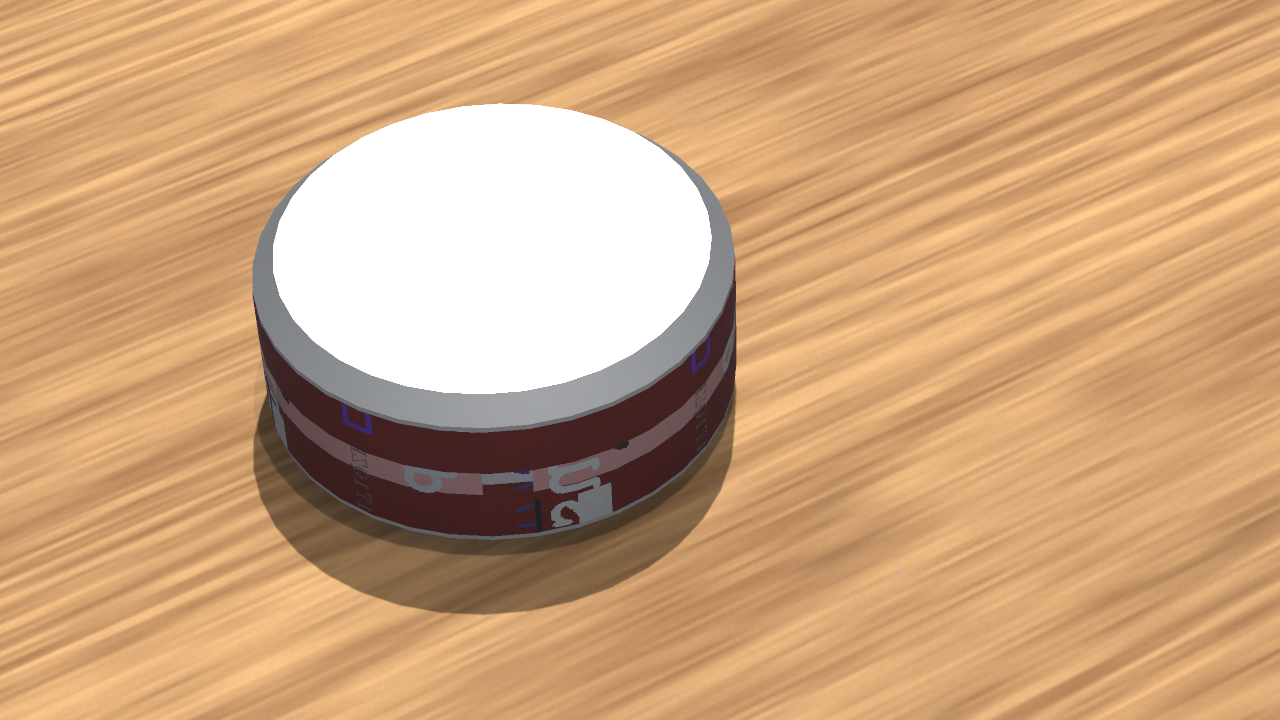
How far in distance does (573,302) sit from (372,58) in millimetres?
127

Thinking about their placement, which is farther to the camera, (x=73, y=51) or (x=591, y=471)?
(x=73, y=51)

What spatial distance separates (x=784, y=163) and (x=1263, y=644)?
0.148 m

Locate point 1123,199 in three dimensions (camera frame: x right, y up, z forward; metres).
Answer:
(0.093, 0.031, 0.626)

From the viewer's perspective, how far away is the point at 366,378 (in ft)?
1.788

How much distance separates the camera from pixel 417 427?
54.3 centimetres

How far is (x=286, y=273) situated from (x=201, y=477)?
0.042 metres

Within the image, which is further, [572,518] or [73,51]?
[73,51]

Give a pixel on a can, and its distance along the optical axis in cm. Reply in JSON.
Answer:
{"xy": [497, 321], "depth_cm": 55.3}

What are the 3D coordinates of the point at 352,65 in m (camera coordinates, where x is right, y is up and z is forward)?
(-0.059, 0.060, 0.663)

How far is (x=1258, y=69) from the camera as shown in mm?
653

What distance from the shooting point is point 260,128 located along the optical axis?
64.9cm

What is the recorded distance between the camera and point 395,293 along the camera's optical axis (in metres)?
0.559

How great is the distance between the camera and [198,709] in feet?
1.766

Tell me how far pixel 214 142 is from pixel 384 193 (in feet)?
0.259

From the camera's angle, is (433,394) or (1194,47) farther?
(1194,47)

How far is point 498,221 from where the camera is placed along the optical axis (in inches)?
22.54

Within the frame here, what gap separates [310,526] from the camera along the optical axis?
1.864 ft
